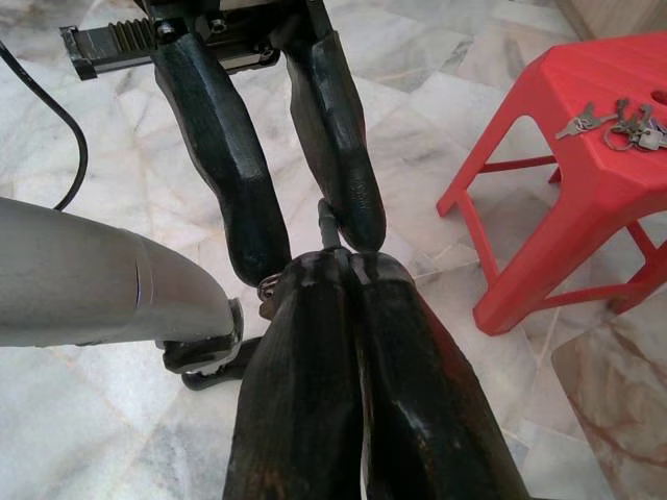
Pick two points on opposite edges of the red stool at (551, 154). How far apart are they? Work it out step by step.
Real size ≈ 43.9 cm
Opposite edges: (551, 49), (551, 306)
Size in the image = 306 − 49 = 257 px
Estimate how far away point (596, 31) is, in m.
1.104
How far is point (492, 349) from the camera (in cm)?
84.2
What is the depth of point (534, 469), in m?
0.741
